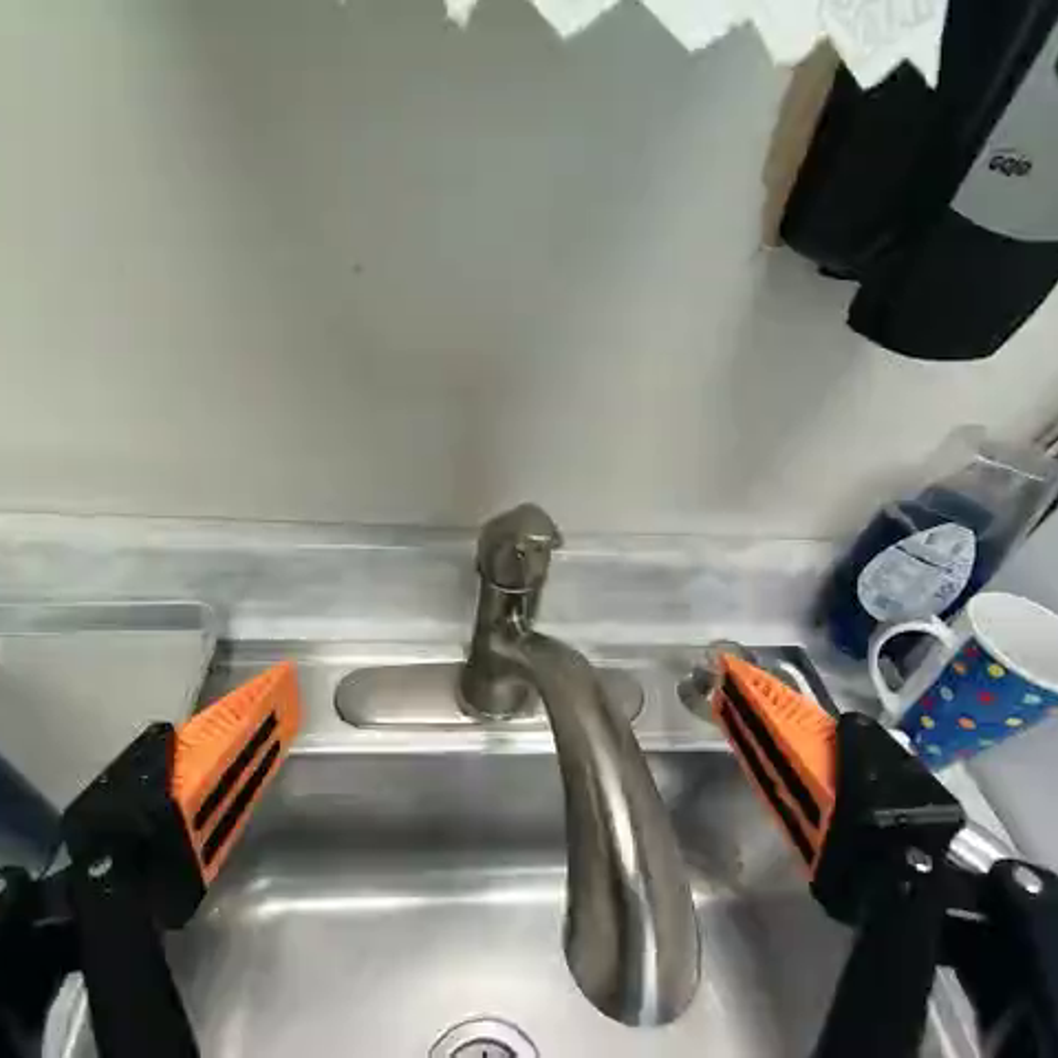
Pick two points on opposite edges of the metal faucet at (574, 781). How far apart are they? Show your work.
Real size ~ 23.5 cm
Edges: (480, 535), (667, 1021)
Apparent size = sqrt((667 - 480)**2 + (1021 - 535)**2) = 521 px
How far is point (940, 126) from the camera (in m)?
0.212
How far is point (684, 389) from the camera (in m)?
0.379
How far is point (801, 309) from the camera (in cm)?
34.3
